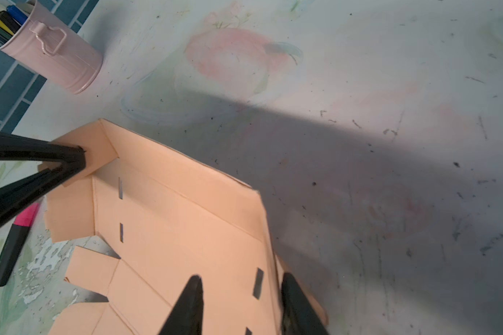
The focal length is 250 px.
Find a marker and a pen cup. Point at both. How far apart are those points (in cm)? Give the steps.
Marker: pixel (19, 232), depth ≈ 34.1 cm
Pen cup: pixel (45, 44), depth ≈ 38.5 cm
Difference across the image ≈ 26.0 cm
Depth difference = 38.5 - 34.1 = 4.4 cm
Total distance = √(difference across the image² + depth difference²) = √(26.0² + 4.4²) = 26.4 cm
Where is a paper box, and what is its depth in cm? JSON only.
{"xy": [178, 218], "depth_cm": 17.5}
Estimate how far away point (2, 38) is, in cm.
36.7
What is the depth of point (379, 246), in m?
0.172
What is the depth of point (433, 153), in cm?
18.0
